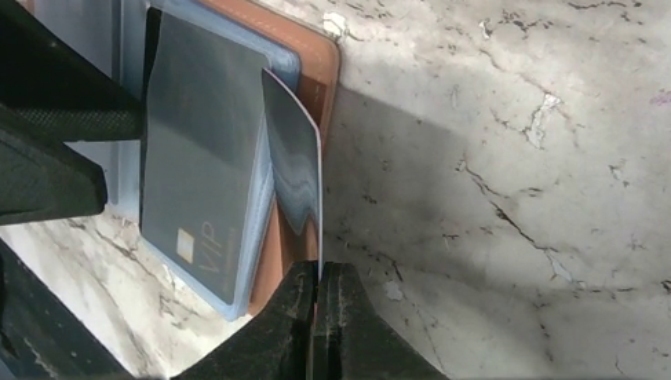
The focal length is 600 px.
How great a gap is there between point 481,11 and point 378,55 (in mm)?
30

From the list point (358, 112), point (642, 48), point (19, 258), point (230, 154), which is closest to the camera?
point (642, 48)

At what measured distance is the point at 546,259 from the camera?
13.4cm

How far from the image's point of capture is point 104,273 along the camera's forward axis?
0.293 metres

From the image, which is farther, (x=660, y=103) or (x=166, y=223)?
(x=166, y=223)

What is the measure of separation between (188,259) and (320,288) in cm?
10.5

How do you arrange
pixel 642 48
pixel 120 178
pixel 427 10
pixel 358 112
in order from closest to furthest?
1. pixel 642 48
2. pixel 427 10
3. pixel 358 112
4. pixel 120 178

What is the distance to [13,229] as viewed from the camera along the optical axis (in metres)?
0.359

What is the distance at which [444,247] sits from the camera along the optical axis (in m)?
0.152

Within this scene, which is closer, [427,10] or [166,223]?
[427,10]

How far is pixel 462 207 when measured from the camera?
0.474 feet

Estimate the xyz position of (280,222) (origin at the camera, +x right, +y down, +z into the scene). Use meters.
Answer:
(-0.017, 0.010, 0.184)

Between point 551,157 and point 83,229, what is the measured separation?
237mm

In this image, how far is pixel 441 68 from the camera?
0.137m

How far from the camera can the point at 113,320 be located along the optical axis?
0.991 ft

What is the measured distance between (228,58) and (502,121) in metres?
0.086

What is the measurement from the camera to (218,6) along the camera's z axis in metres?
0.177

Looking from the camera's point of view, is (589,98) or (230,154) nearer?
(589,98)

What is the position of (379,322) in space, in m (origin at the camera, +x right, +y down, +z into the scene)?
(0.008, 0.023, 0.101)

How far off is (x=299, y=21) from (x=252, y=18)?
1.7 centimetres

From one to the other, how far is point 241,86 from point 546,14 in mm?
91

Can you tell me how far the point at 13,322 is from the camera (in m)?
0.404

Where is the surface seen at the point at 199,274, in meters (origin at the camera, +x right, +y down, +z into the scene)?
(-0.048, 0.030, 0.213)
